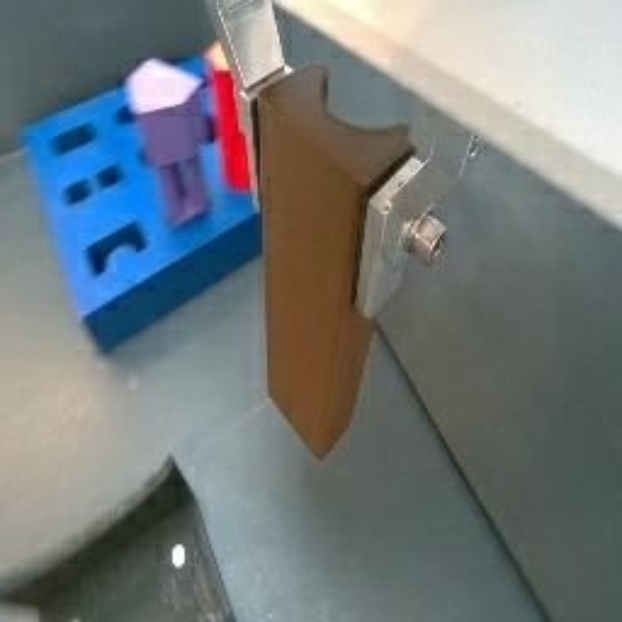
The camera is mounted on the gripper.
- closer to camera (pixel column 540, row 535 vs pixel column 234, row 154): pixel column 540, row 535
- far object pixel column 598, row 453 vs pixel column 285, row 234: pixel column 598, row 453
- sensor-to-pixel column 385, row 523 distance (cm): 31
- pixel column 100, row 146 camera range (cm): 42
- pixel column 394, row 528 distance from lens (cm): 31
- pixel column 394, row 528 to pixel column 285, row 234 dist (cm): 24
